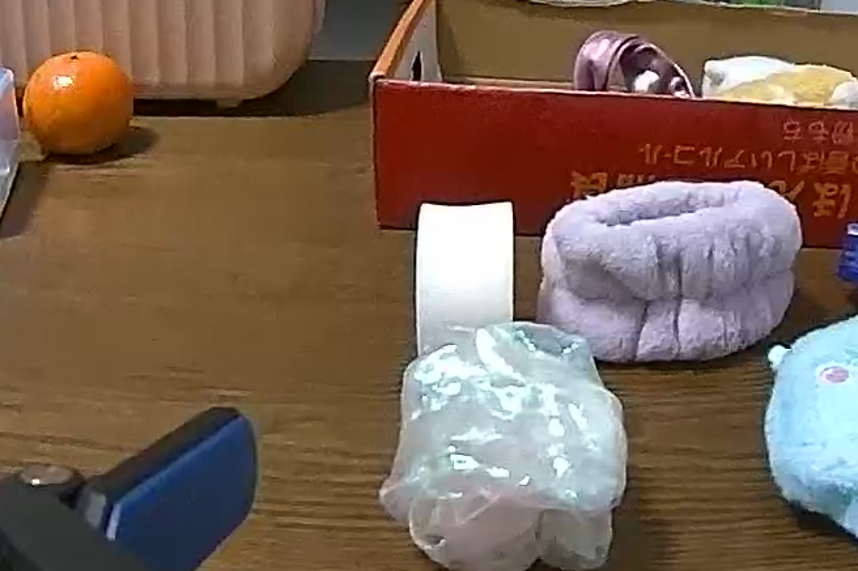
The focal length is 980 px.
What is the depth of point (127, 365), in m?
0.318
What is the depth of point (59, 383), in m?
0.303
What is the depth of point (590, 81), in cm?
47.4
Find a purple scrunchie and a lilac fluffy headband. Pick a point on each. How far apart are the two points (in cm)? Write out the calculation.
Purple scrunchie: at (636, 64), depth ≈ 48.2 cm
Lilac fluffy headband: at (667, 284), depth ≈ 33.7 cm
Gap across the image ≈ 9.3 cm
Depth gap = 48.2 − 33.7 = 14.5 cm
Straight-line distance = √(gap across the image² + depth gap²) = √(9.3² + 14.5²) = 17.2 cm
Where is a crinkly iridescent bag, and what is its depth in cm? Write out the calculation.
Location: (504, 454)
Edge pixels: (399, 430), (627, 477)
Apparent span = √((627 − 399)² + (477 − 430)²) = 233 px
Physical span ≈ 5.8 cm
Depth = focal length × physical span ÷ apparent span = 980 × 5.8 ÷ 233 = 24.4 cm
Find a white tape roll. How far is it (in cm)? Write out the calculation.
Location: (462, 263)
Edge pixels: (415, 278), (514, 278)
Apparent span = 514 − 415 = 99 px
Physical span ≈ 3.1 cm
Depth = focal length × physical span ÷ apparent span = 980 × 3.1 ÷ 99 = 30.7 cm
